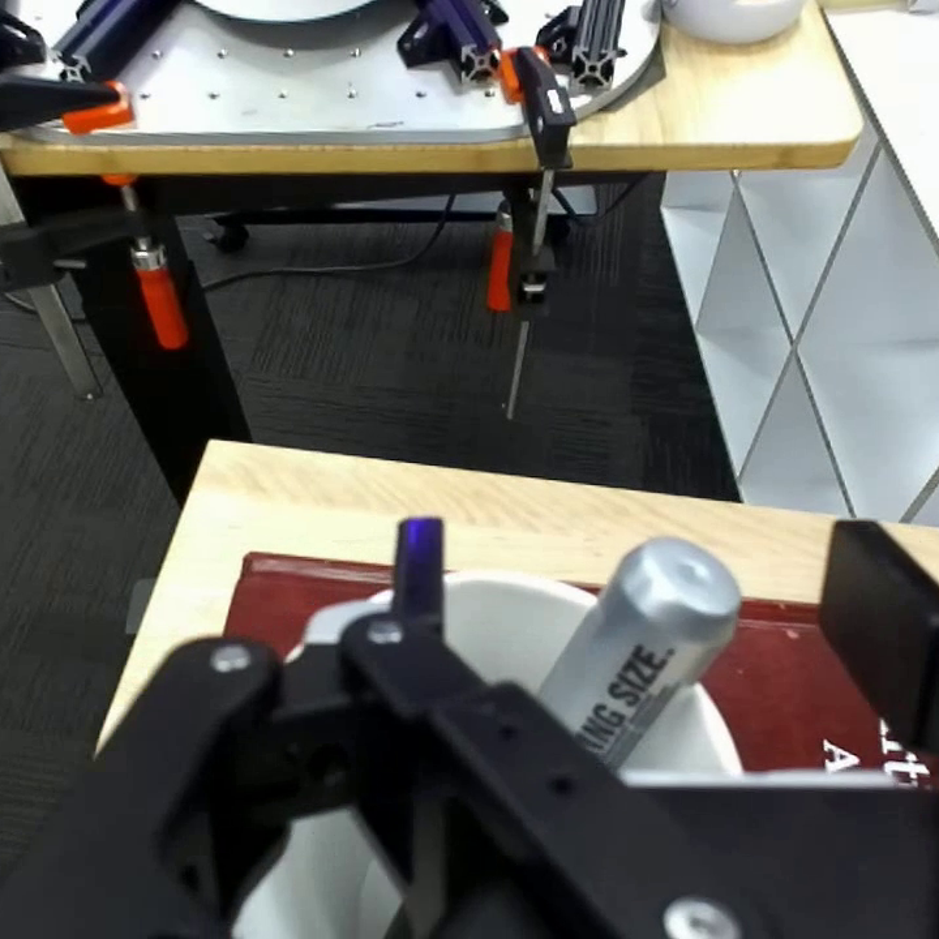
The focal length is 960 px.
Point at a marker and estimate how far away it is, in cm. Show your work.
Pixel: (637, 665)
Endpoints: (594, 605), (691, 685)
Size in the image = √((691 - 594)² + (685 - 605)²) = 126 px
Real size ≈ 1.9 cm
Distance = focal length × real size / size in the image = 960 × 1.9 / 126 = 14.5 cm
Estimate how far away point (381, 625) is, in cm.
12.1
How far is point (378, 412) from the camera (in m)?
1.46
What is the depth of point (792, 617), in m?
0.29
